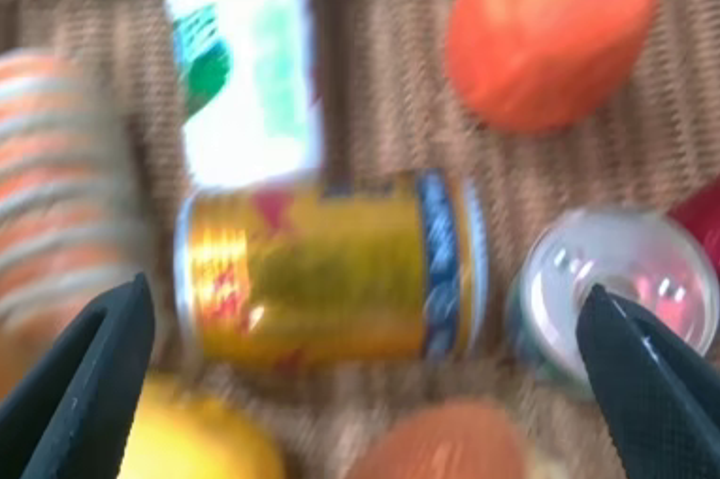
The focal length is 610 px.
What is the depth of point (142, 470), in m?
0.17
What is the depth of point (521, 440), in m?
0.17
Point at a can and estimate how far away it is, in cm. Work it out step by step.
Location: (330, 272)
Opposite edges: (176, 283), (488, 261)
Apparent size = sqrt((488 - 176)**2 + (283 - 261)**2) = 313 px
Real size ~ 9.5 cm
Depth = focal length * real size / apparent size = 610 * 9.5 / 313 = 18.5 cm
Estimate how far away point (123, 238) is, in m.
0.22
